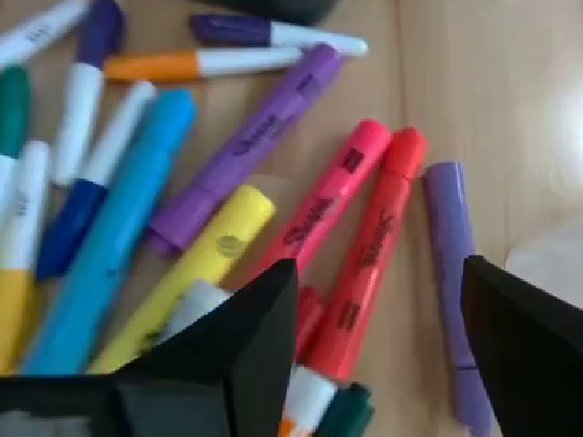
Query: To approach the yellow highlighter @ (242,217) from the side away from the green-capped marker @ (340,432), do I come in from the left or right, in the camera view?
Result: left
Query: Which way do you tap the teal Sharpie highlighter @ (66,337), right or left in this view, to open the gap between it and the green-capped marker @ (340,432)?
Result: left
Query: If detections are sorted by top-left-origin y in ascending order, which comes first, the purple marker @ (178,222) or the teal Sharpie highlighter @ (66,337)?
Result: the purple marker
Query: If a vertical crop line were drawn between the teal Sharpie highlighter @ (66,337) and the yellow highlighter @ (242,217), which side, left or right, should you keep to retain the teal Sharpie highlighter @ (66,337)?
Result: left
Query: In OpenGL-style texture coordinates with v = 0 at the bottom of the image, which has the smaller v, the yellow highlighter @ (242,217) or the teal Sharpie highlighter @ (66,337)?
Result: the teal Sharpie highlighter
